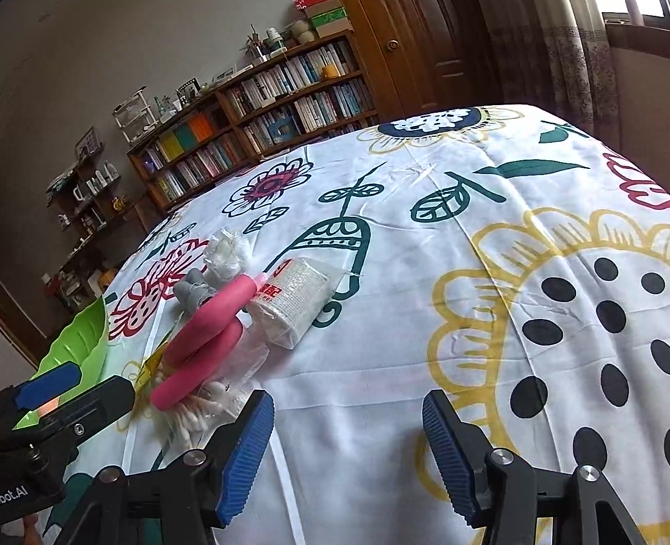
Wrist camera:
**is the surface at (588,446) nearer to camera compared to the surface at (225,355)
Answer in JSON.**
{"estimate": true}

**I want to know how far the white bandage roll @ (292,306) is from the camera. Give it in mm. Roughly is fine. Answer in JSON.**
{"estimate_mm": 169}

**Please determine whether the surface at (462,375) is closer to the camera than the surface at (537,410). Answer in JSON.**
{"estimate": false}

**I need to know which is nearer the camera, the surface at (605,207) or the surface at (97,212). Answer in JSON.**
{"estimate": "surface at (605,207)"}

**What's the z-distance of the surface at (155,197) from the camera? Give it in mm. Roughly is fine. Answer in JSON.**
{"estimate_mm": 1936}

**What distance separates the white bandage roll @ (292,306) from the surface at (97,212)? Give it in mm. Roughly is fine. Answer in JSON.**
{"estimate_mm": 2814}

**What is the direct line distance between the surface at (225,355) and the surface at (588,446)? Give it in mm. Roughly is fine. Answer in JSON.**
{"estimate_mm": 184}

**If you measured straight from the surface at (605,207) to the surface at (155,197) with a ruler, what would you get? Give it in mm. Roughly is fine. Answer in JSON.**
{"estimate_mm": 2356}

